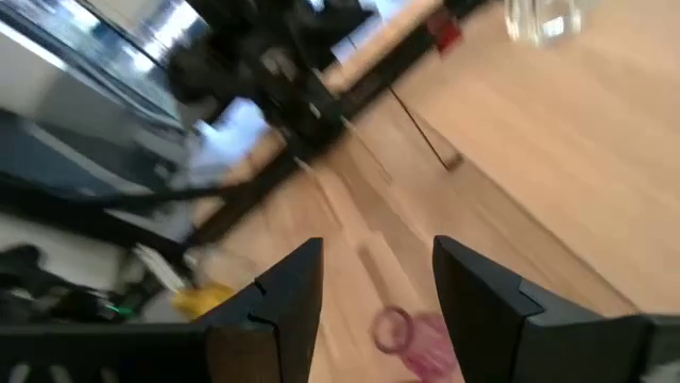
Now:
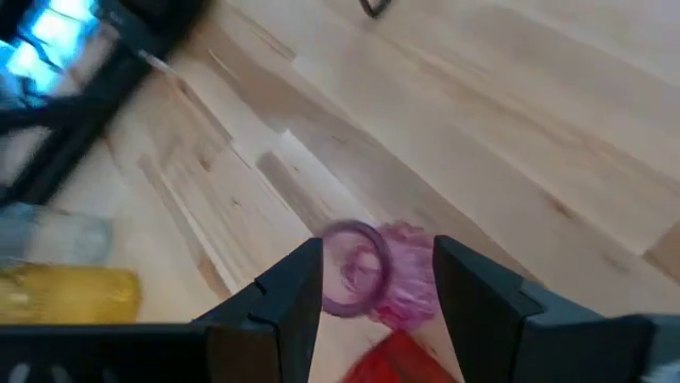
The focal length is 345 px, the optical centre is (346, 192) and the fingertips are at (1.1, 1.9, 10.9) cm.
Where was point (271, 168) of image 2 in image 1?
[365, 255]
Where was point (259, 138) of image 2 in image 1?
[360, 232]
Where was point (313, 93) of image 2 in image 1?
[401, 211]
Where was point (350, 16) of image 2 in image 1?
[433, 166]
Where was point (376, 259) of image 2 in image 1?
[407, 329]
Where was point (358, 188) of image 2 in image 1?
[417, 284]
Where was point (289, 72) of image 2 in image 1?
[387, 194]
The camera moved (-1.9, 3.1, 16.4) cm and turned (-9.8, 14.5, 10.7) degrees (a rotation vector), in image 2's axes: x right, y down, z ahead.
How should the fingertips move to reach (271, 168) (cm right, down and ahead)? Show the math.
Same point in image 1: (365, 255)
Lens distortion: small
Without the rotation = (365, 255) rotated by (9.8, -14.5, -10.7) degrees = (283, 199)
Disparity in y = 199 − 168 = 31 px
Pixels from centre = 199 − 192 = 7 px
Depth = (focal length × move down − pixels from centre × move ahead) / disparity = (345 × 3.1 − 7 × 16.4) / 31 = (1069.5 − 114.8) / 31 = 954.7 / 31 = 30.8 cm
Right of the camera = (x − centre x) × depth / focal length = (271 − 346) × 30.8 / 345 = -6.7 cm
Down from the camera = (y − centre y) × depth / focal length = (168 − 192) × 30.8 / 345 = -2.1 cm
Offset = (right, down, depth) − fingertips = (-6.7, -2.1, 30.8) − (1.1, 1.9, 10.9) = (-7.8, -4.0, 19.9) cm
Would the fingertips close on that exact spot? no
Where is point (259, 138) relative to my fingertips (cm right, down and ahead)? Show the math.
Same point in image 1: (360, 232)
Lens distortion: small
Without the rotation = (360, 232) rotated by (9.8, -14.5, -10.7) degrees = (274, 178)
Disparity in y = 178 − 138 = 40 px
Pixels from centre = 178 − 192 = -14 px
Depth = (focal length × move down − pixels from centre × move ahead) / disparity = (345 × 3.1 − (-14) × 16.4) / 40 = (1069.5 − (-229.6)) / 40 = 1299.1 / 40 = 32.5 cm
Right of the camera = (x − centre x) × depth / focal length = (259 − 346) × 32.5 / 345 = -8.2 cm
Down from the camera = (y − centre y) × depth / focal length = (138 − 192) × 32.5 / 345 = -5.1 cm
Offset = (right, down, depth) − fingertips = (-8.2, -5.1, 32.5) − (1.1, 1.9, 10.9) = (-9.3, -7.0, 21.6) cm
Would the fingertips close on that exact spot? no
